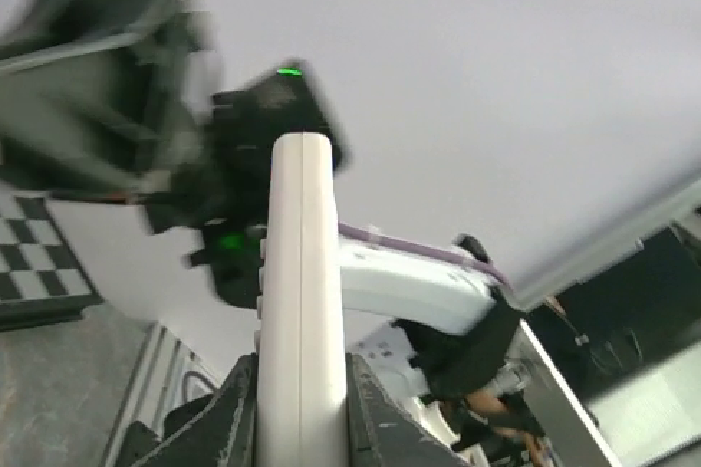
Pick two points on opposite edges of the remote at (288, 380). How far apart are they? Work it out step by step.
Actual size ≈ 1.6 cm
Opposite edges: (257, 380), (345, 380)
Size in the image = 345 - 257 = 88 px
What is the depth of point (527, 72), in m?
0.752
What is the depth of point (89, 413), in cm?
68.0
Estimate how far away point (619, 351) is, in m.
1.051
